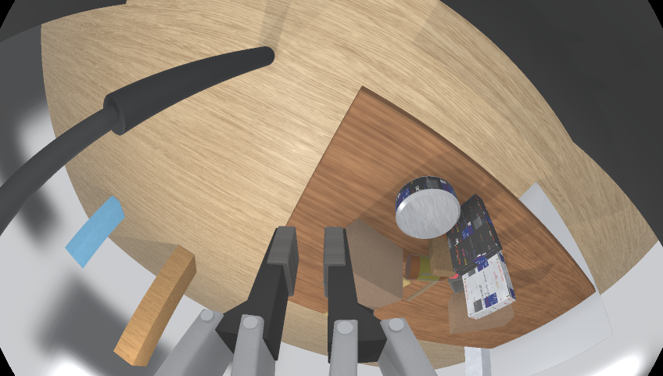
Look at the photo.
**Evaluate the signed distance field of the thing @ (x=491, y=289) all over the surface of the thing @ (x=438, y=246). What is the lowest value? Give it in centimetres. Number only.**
5.0

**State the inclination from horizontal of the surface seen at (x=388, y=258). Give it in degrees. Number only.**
90

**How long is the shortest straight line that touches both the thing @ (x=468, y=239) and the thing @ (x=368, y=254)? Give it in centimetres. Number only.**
8.7

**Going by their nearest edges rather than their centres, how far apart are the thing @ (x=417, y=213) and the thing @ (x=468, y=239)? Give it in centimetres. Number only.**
0.6

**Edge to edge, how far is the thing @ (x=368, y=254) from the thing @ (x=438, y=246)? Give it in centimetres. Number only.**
4.3

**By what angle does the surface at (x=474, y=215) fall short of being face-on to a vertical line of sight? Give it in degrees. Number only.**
90

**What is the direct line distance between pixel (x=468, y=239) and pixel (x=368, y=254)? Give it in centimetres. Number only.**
13.4

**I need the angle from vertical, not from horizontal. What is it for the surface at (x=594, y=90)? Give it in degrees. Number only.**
0

